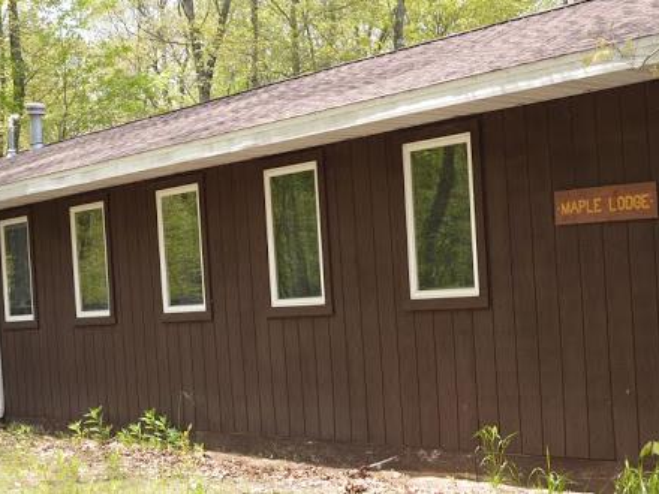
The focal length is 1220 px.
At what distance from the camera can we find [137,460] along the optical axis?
10164 mm

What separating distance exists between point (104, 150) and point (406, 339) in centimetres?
464

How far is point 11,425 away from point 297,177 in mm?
5683

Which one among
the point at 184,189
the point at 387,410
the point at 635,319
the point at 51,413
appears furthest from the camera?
the point at 51,413

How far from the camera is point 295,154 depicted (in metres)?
9.52

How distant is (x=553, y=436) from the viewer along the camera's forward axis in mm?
7587

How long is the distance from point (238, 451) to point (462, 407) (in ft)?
9.00

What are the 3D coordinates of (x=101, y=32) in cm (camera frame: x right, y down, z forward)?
(-591, -557, 3203)

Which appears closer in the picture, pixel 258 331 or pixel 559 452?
pixel 559 452

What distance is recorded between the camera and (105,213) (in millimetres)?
11928

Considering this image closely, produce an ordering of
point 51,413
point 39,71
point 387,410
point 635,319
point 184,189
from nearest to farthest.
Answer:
point 635,319 → point 387,410 → point 184,189 → point 51,413 → point 39,71

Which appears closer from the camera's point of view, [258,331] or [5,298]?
[258,331]

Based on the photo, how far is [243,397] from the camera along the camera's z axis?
10288 millimetres

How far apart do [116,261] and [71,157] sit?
57.2 inches

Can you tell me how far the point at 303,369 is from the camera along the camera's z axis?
9622 mm

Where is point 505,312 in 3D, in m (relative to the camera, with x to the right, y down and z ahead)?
(1.14, 0.42, 7.86)

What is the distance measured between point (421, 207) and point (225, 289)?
2563 mm

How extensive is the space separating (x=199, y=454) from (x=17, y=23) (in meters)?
20.5

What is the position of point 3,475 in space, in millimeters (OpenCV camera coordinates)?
(-2430, 1707, 9273)

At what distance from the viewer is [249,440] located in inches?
402

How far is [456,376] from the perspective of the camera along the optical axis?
8.24 m

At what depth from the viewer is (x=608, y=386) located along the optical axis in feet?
23.7

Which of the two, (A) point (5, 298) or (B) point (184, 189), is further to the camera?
(A) point (5, 298)
